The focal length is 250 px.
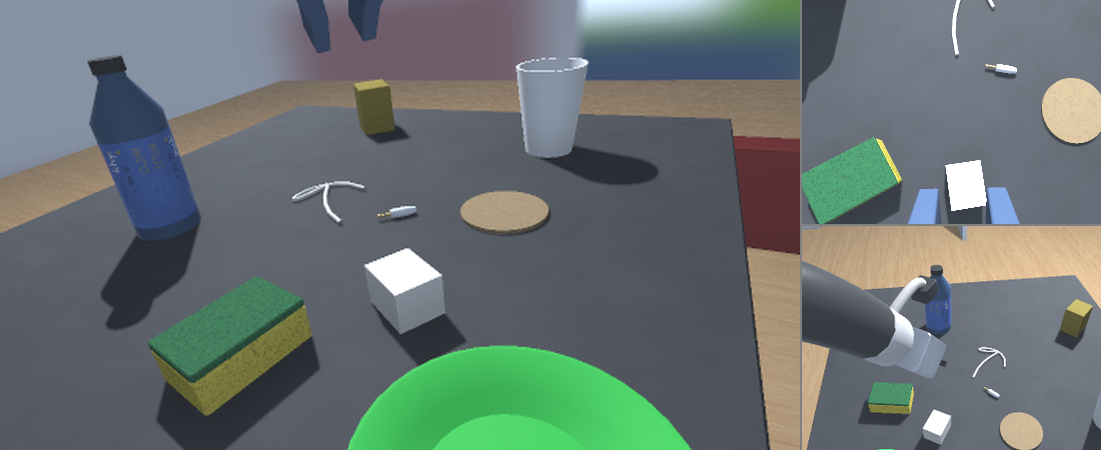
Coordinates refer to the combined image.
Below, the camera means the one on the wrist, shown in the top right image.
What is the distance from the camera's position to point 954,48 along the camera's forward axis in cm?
32.5

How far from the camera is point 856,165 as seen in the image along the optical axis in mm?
263

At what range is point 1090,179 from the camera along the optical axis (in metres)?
0.299

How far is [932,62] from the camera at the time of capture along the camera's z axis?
1.064 ft

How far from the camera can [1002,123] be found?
311mm

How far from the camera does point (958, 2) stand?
0.337 meters

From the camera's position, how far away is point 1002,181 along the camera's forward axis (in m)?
0.296

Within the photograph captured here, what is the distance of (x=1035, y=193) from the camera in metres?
0.294

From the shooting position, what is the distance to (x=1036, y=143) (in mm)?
307

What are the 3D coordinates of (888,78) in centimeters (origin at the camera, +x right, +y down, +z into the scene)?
(-7.7, -4.1, 31.8)
